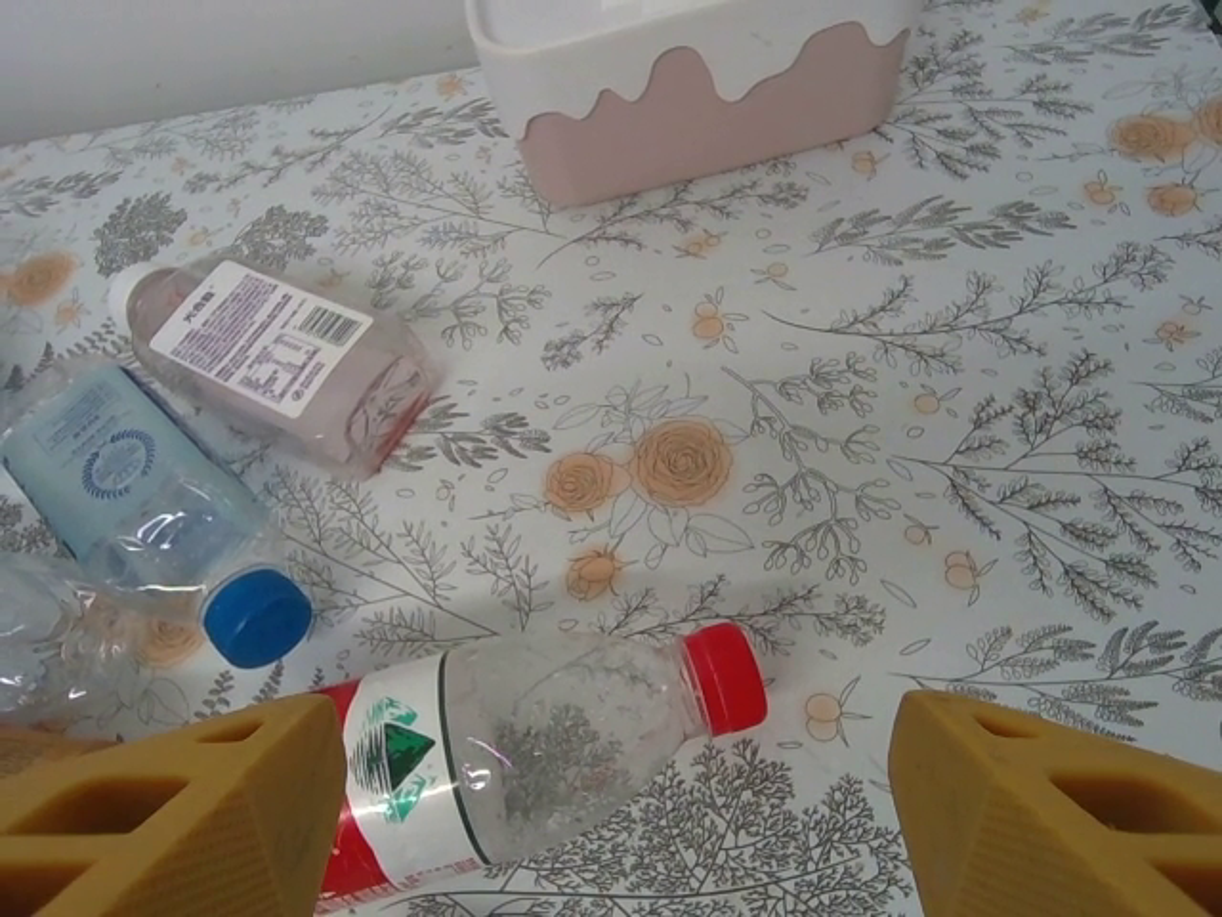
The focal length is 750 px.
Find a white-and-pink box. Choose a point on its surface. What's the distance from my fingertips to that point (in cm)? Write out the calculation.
Where the fingertips would meet: at (617, 731), depth ~ 9.4 cm
White-and-pink box: at (625, 96), depth ~ 31.5 cm
Ahead = object depth - fingertip depth = 31.5 - 9.4 = 22.1 cm
Right of the fingertips ~ 0.5 cm
Down from the fingertips ~ -18.6 cm
Straight-line distance = sqrt(ahead**2 + right**2 + down**2) = sqrt(22.1**2 + 0.5**2 + (-18.6)**2) = 28.9 cm
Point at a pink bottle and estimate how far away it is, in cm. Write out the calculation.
Location: (312, 373)
Edges: (234, 424), (294, 288)
Apparent span = sqrt((294 - 234)**2 + (424 - 288)**2) = 149 px
Real span ~ 6.4 cm
Depth = focal length * real span / apparent span = 750 * 6.4 / 149 = 32.2 cm
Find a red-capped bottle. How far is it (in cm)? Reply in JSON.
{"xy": [499, 746], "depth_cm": 20.6}
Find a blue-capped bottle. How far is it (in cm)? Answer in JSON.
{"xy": [159, 524], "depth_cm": 26.4}
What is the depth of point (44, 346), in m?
0.395
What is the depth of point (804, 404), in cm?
29.8
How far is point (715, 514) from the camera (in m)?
0.283
